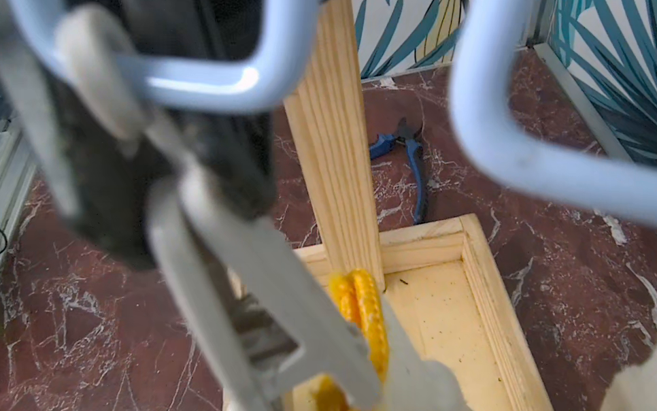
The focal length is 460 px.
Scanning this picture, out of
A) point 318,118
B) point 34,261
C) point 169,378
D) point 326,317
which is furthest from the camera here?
point 34,261

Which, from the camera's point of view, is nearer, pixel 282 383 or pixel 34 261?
pixel 282 383

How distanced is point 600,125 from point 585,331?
0.867ft

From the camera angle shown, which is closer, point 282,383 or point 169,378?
point 282,383

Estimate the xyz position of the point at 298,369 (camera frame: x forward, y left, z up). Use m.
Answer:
(0.075, 0.005, -0.025)

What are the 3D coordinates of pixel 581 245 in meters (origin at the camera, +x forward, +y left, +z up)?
(0.449, -0.251, -0.037)

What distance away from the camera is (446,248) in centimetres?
43.2

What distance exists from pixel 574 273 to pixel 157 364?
15.94 inches

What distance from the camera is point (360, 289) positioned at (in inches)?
4.07

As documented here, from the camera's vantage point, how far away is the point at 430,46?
0.695 meters

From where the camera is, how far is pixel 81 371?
0.450 metres

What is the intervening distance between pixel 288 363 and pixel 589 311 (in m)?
0.420

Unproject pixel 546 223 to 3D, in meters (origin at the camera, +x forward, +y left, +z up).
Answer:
(0.470, -0.226, -0.017)

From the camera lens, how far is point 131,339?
46.2 centimetres

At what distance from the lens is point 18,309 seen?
1.650 feet

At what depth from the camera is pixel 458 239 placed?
0.424m

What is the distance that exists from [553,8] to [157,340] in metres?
0.644

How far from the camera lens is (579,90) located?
0.590m

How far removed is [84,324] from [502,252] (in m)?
0.432

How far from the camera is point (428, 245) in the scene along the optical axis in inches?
16.83

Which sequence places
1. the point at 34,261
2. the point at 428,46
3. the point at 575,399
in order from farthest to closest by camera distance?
the point at 428,46 → the point at 34,261 → the point at 575,399

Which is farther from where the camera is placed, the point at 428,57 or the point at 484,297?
the point at 428,57

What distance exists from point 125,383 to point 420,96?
1.512 feet
